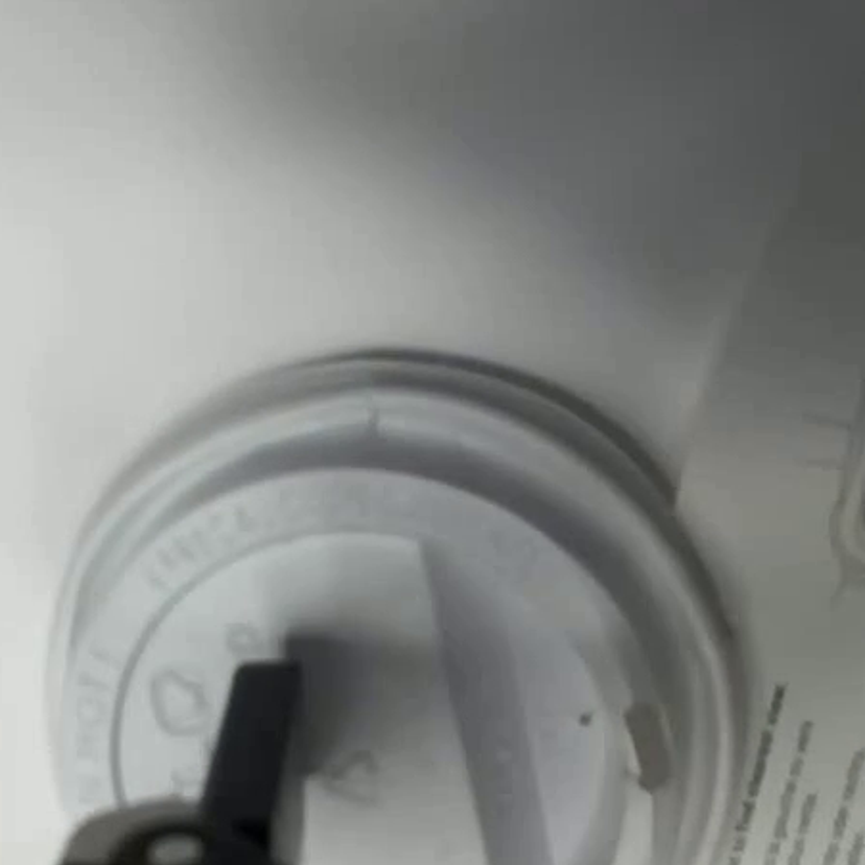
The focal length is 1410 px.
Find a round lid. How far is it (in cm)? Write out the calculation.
Pixel: (396, 528)
Edge pixels: (94, 516), (731, 768)
Size in the image = sqrt((731 - 94)^2 + (768 - 516)^2) = 685 px
Physical size: about 9.1 cm
Distance = focal length * physical size / size in the image = 1410 * 9.1 / 685 = 18.7 cm
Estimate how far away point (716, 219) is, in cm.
17.2
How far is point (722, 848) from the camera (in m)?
0.190
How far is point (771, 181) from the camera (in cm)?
17.1
